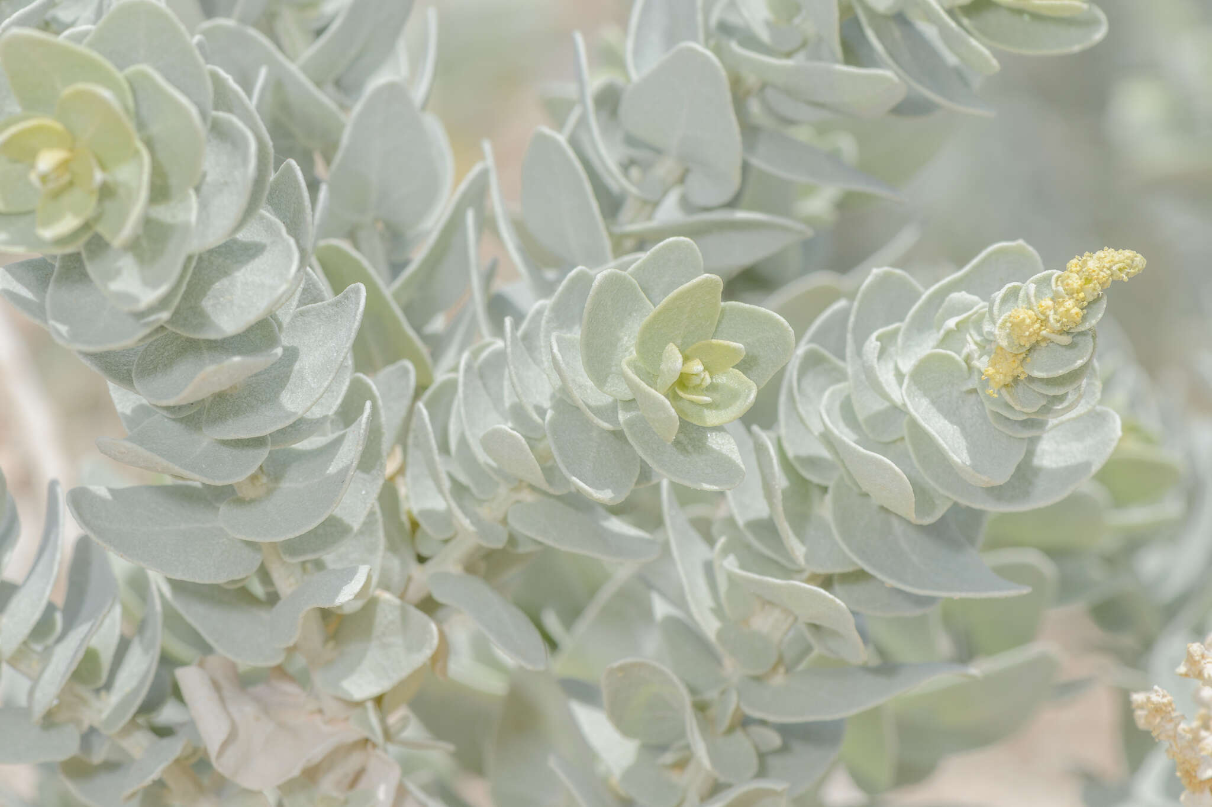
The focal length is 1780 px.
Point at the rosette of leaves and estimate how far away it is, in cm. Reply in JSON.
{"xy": [941, 414], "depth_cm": 22.3}
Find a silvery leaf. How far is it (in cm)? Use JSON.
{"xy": [834, 691], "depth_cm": 25.2}
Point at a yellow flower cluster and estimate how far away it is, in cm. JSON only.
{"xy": [1058, 309], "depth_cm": 21.0}
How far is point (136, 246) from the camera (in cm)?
19.9
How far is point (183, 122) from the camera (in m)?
0.194
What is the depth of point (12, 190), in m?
0.202
